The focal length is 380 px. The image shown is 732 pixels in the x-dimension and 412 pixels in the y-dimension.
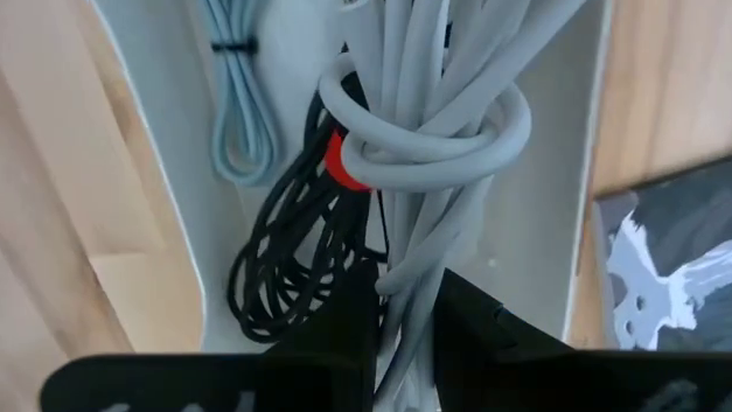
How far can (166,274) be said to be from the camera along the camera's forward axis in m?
0.21

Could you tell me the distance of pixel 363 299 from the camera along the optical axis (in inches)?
3.04

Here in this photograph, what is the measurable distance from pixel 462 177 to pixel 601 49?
5.67 inches

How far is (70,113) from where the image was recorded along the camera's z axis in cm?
17.8

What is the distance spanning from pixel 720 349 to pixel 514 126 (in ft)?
0.89

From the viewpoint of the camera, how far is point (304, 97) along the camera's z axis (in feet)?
0.56

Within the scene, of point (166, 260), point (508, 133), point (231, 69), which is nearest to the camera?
point (508, 133)

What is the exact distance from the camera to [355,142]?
78 mm

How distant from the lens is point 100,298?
0.22 m

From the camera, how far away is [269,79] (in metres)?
0.17

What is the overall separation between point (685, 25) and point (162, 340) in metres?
0.32

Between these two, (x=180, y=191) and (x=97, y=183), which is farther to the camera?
(x=97, y=183)

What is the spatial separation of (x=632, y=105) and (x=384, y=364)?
0.17m

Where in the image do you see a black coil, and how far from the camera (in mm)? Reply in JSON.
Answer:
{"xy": [288, 271], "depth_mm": 172}

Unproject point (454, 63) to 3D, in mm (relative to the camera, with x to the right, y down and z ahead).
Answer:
(16, -26, 69)

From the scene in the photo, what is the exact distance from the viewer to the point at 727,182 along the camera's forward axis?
0.621ft

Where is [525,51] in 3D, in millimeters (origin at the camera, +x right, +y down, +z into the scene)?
(28, -27, 67)

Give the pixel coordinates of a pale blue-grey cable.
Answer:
(235, 107)

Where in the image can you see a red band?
(336,162)

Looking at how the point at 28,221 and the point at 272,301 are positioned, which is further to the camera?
the point at 28,221
